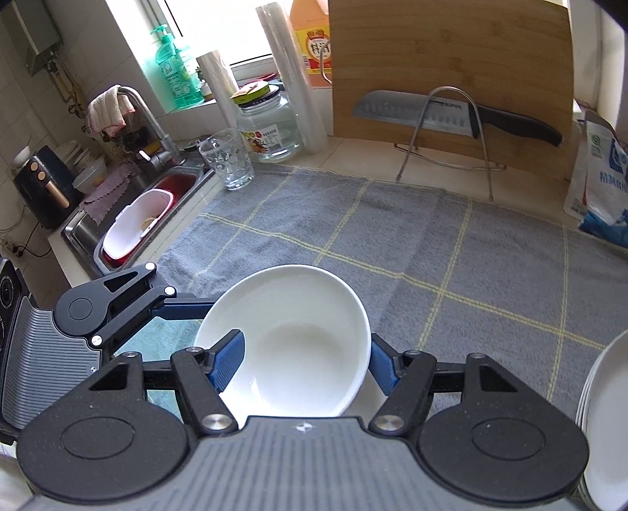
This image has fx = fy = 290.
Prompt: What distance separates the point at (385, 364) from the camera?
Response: Around 10.5 centimeters

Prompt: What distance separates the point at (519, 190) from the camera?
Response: Around 33.5 centimeters

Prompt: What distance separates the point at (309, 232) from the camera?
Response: Around 39.6 centimeters

